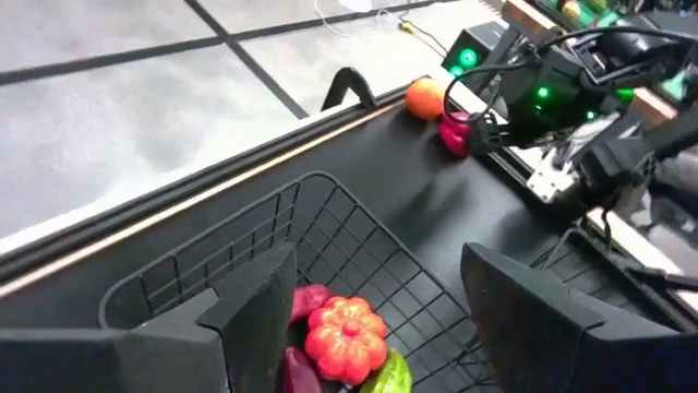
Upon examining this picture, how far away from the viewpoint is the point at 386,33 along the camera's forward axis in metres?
2.823

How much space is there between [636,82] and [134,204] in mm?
563

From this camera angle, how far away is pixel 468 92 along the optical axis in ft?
2.655

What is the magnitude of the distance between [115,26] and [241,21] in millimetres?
718

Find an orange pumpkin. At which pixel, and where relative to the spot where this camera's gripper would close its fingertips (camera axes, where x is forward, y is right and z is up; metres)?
[344,334], offset (0.219, -0.017, -0.106)

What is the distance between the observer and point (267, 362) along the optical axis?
8.0 centimetres

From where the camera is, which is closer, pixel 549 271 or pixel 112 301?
pixel 112 301

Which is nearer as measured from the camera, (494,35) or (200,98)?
(200,98)

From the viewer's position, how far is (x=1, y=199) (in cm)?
111.8

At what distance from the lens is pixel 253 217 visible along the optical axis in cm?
43.7

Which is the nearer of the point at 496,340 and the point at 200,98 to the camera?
the point at 496,340

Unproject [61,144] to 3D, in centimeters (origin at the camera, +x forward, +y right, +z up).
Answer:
(129.2, -107.3, 20.4)

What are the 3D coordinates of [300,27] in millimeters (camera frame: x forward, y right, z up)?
(2419, -352, 1182)

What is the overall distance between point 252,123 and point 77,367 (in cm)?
176.4

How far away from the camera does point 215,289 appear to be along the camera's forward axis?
73mm

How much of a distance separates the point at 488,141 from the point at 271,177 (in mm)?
304

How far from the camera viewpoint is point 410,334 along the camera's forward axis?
0.417 metres

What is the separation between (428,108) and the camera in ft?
2.145
